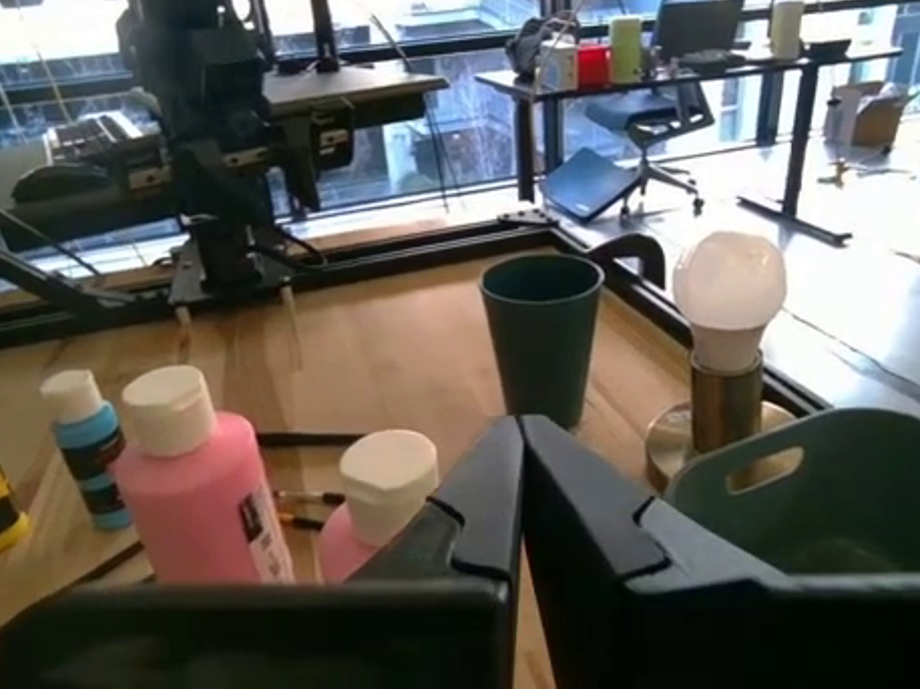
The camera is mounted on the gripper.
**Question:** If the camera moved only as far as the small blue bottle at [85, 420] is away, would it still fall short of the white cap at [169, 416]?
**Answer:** no

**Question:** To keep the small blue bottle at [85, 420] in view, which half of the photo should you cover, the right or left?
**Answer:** right

